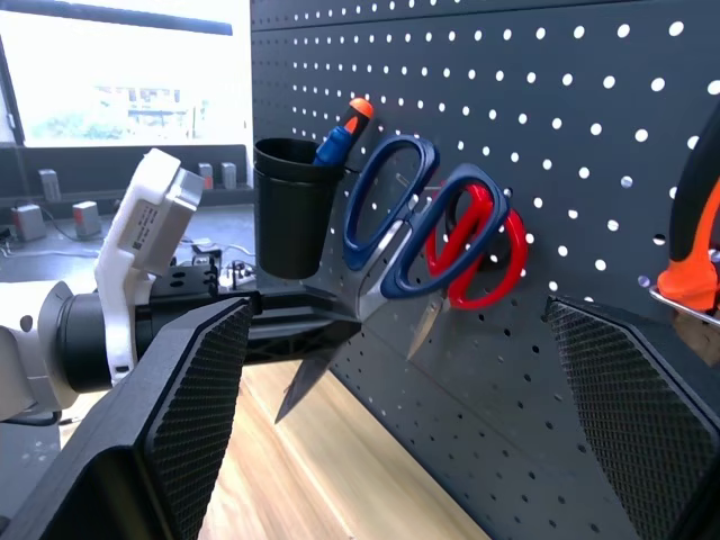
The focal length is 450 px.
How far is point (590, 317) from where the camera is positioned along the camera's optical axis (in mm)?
89

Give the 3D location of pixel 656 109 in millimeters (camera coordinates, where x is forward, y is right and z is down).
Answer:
(207, 143, -75)

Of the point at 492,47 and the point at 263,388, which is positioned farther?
the point at 263,388

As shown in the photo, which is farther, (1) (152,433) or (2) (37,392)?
(2) (37,392)

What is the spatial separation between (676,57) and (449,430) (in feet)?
1.028

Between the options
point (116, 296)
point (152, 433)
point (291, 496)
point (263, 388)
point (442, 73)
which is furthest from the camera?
point (263, 388)

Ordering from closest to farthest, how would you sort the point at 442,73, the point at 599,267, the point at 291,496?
the point at 599,267 < the point at 442,73 < the point at 291,496

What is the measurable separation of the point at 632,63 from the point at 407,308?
25.3cm

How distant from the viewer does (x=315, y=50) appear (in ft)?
1.462

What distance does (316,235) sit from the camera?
0.418 metres

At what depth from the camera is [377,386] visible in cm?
48.5

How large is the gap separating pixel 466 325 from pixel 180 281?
21.6 centimetres

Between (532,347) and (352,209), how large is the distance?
162mm

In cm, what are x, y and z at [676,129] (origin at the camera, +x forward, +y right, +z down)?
(20.3, 14.9, -6.4)

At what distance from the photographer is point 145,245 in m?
0.176

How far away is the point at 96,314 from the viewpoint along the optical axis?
0.652ft

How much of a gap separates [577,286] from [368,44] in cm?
25.9

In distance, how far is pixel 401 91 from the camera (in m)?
0.350

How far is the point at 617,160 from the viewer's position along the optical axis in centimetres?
22.6

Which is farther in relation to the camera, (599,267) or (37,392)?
(599,267)

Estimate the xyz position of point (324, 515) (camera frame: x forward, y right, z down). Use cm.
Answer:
(38.0, -2.5, 21.3)

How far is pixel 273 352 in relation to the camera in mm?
218
